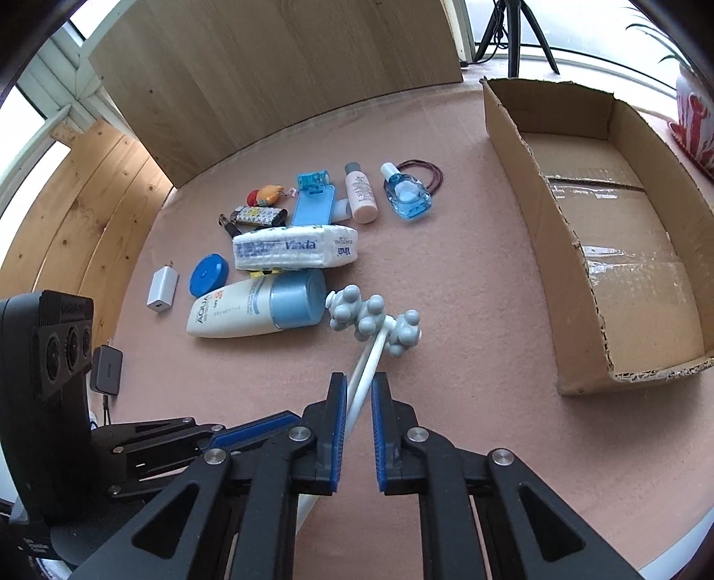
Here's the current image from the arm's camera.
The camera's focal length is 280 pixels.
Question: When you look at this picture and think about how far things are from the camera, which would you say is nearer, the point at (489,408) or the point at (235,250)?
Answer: point at (489,408)

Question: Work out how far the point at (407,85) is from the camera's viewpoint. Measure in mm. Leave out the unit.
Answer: 296

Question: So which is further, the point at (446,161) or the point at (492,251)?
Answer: point at (446,161)

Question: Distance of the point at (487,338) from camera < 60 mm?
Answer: No

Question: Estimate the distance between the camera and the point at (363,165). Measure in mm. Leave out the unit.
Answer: 248

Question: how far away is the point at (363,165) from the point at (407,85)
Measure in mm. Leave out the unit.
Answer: 198

